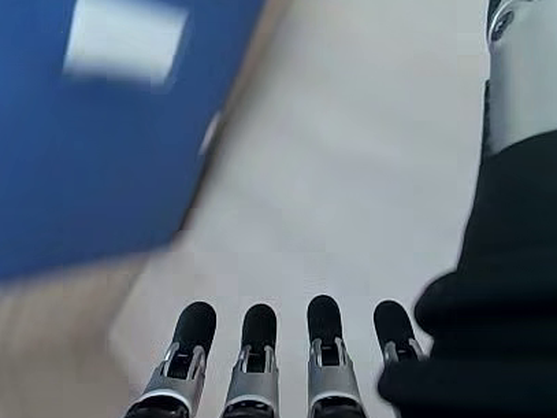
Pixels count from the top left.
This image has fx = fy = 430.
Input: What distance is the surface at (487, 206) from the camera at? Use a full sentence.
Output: The surface at (487, 206) appears at a camera distance of 5.9 cm.
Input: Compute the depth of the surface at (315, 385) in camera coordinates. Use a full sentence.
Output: The camera sees the surface at (315, 385) at a depth of 15.0 cm.
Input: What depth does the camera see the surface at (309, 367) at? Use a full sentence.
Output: The surface at (309, 367) appears at a camera distance of 16.4 cm.
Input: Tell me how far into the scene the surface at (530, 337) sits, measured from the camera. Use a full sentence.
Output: The surface at (530, 337) has a depth from the camera of 4.6 cm.
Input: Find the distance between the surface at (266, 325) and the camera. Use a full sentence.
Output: The surface at (266, 325) sits 18.6 cm from the camera.
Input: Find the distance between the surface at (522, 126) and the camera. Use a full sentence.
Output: The surface at (522, 126) sits 6.0 cm from the camera.
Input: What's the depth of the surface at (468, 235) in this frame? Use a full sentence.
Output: The distance from the camera to the surface at (468, 235) is 6.1 cm.
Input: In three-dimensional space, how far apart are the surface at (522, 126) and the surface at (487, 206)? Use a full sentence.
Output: The actual distance between the surface at (522, 126) and the surface at (487, 206) is close to 1.3 cm.
